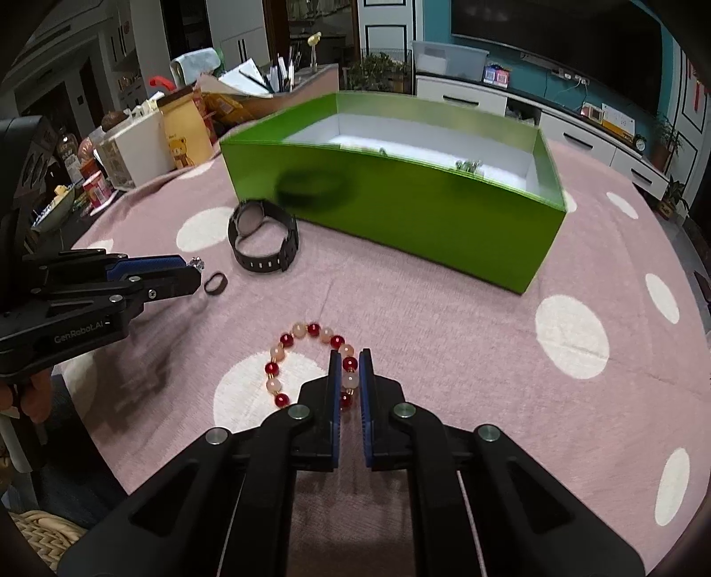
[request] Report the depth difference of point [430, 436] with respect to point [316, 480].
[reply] -46 mm
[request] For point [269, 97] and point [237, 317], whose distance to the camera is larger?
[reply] point [269, 97]
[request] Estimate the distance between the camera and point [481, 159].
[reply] 285 mm
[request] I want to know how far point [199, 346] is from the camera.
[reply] 158 mm
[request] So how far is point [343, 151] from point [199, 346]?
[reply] 156 mm
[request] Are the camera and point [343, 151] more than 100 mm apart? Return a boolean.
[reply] true
